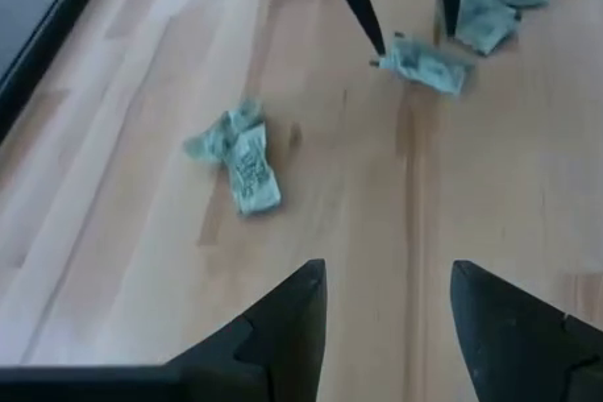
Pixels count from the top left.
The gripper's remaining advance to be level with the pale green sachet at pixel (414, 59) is 6.1 inches.
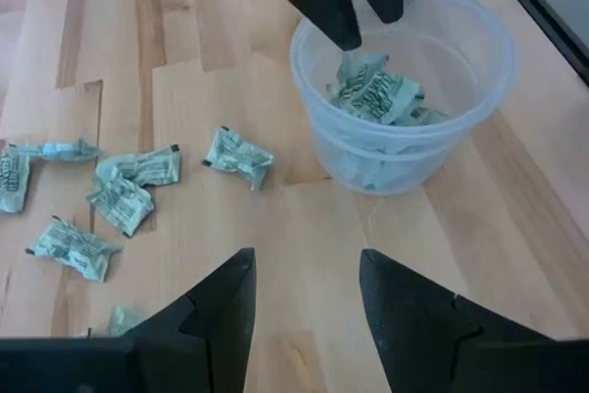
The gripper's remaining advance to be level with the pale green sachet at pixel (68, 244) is 4.2 inches.
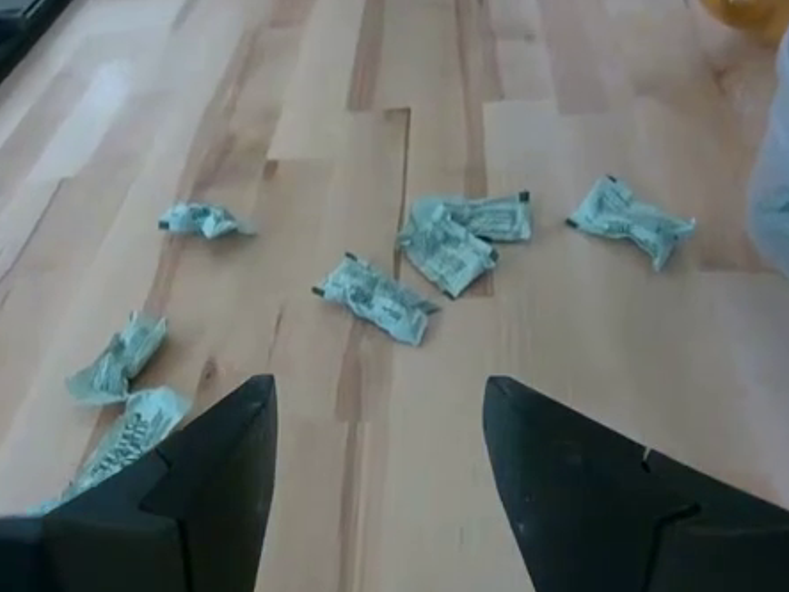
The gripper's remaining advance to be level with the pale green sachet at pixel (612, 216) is 6.7 inches.
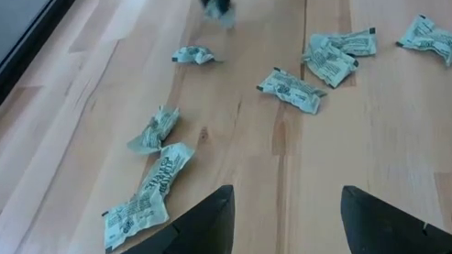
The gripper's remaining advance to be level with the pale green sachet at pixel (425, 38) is 6.4 inches.
